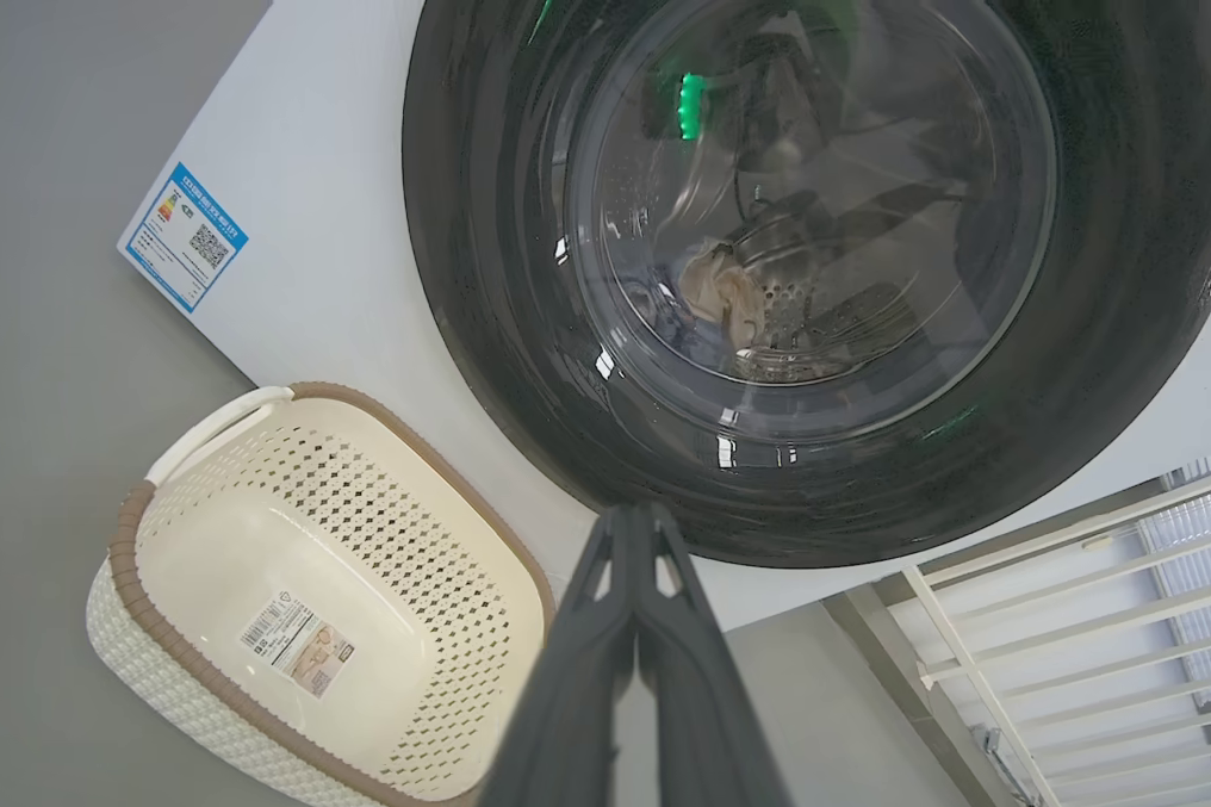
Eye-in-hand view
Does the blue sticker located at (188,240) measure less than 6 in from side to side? yes
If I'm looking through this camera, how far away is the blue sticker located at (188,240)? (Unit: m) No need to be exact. The blue sticker located at (188,240) sits about 0.43 m away.
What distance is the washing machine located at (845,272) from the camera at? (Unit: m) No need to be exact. Close to 0.40 m.
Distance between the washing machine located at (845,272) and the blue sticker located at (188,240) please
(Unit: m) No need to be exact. That's roughly 0.49 m.
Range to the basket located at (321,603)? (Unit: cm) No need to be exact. About 48 cm.
